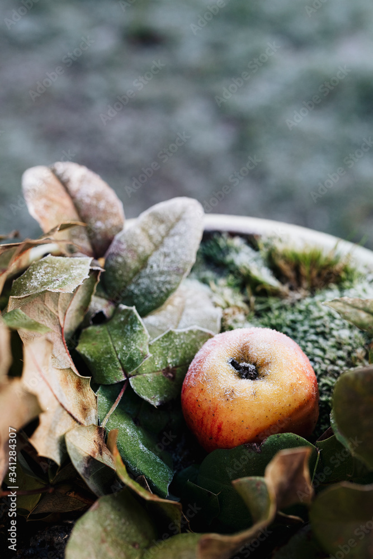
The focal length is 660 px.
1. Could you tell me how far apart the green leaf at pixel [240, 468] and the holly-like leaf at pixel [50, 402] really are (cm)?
9
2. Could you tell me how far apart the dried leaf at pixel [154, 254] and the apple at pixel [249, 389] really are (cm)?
11
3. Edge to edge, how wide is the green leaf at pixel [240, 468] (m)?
0.04
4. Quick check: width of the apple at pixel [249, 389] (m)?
0.07
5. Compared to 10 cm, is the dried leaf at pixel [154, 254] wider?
No.
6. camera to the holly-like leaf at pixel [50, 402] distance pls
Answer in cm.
27
